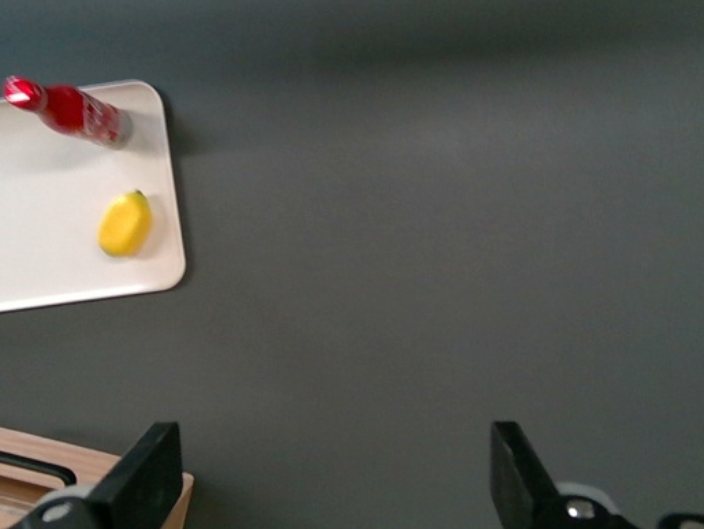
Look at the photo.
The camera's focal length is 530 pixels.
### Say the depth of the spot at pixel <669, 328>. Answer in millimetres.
about 689 mm

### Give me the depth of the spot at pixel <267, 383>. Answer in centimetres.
about 69.0 cm

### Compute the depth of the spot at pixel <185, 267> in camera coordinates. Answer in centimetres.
about 68.2 cm

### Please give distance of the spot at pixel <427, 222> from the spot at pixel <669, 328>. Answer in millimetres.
about 353 mm

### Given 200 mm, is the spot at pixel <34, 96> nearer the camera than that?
no

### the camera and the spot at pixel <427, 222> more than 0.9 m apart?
no

